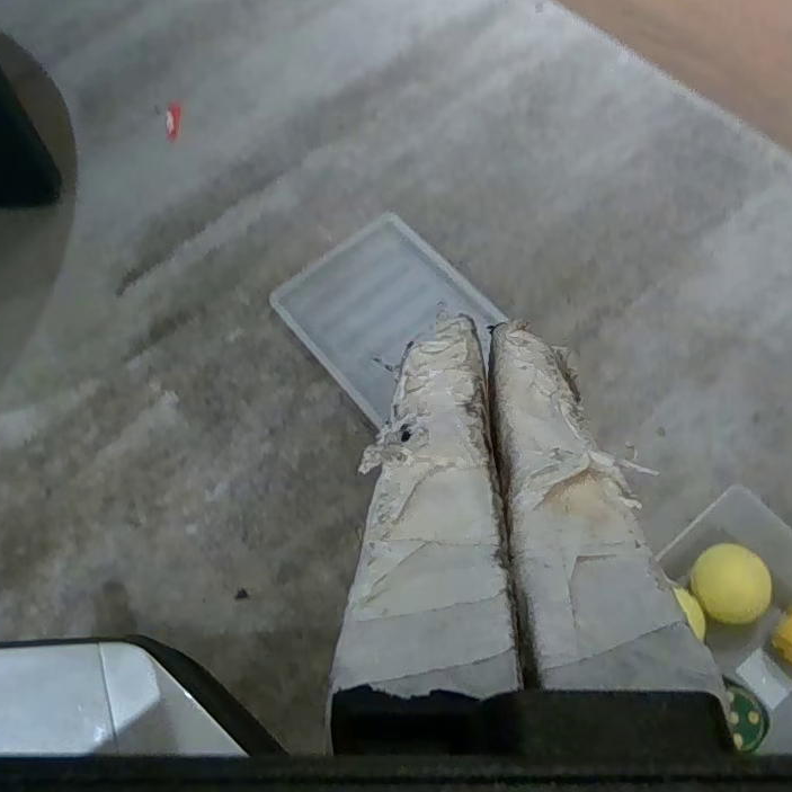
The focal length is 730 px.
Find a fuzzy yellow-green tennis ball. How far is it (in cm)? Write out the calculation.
Location: (730, 581)
Opposite edges: (705, 610), (758, 557)
Apparent size = √((758 − 705)² + (610 − 557)²) = 75 px
Physical size ≈ 6.2 cm
Distance = focal length × physical size / apparent size = 730 × 6.2 / 75 = 60.3 cm
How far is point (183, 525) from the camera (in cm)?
73.8
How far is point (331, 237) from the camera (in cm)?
87.6
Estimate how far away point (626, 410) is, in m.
0.735
